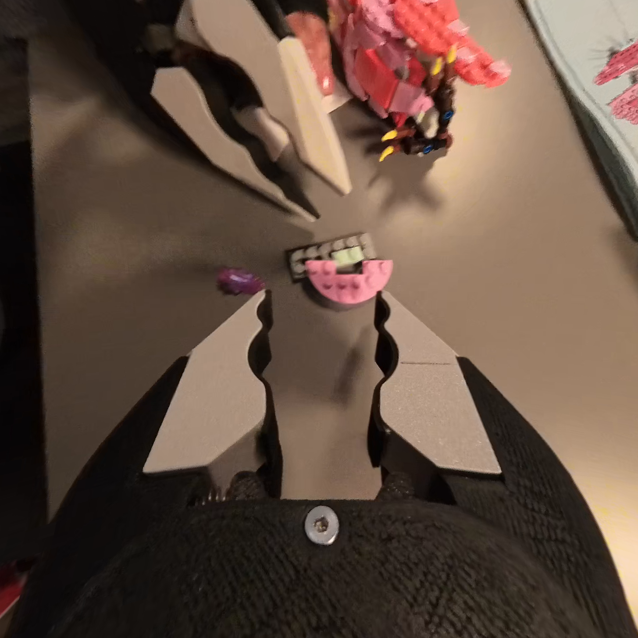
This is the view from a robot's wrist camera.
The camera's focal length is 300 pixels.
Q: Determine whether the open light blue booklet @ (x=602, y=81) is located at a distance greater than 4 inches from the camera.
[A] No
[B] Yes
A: [B]
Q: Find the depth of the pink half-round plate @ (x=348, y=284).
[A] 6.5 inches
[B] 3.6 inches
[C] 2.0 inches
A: [A]
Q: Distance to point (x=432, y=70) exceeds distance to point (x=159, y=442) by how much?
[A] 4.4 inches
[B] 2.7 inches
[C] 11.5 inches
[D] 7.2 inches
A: [B]
